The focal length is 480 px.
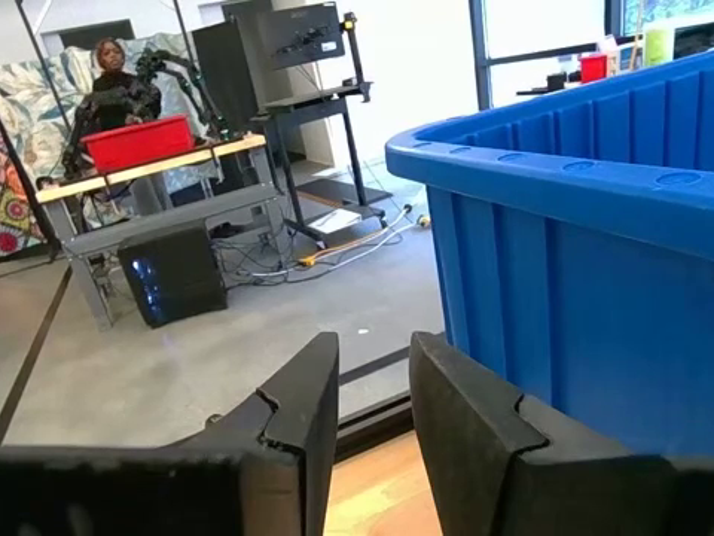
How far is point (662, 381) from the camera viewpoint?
15.6 centimetres

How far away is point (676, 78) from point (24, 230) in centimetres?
584.9

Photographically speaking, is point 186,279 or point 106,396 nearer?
point 106,396

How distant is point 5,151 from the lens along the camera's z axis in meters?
4.574

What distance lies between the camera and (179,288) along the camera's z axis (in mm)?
2663

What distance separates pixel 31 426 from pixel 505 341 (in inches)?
94.12

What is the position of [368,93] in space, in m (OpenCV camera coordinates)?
(0.067, -1.140, 3.154)

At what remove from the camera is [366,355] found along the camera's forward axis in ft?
6.692

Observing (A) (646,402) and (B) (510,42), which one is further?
(B) (510,42)

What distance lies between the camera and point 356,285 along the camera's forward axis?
107.23 inches

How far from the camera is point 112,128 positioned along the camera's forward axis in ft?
8.883

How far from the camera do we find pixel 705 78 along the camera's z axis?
33.7cm

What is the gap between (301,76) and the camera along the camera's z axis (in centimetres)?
338.8

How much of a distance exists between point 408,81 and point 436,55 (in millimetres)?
431

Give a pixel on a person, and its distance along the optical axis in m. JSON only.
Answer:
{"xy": [118, 82], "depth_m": 2.762}

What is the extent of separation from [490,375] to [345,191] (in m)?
4.329

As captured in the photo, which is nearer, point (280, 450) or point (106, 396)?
point (280, 450)

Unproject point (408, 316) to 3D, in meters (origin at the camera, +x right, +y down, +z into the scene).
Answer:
(0.236, 0.227, 2.274)
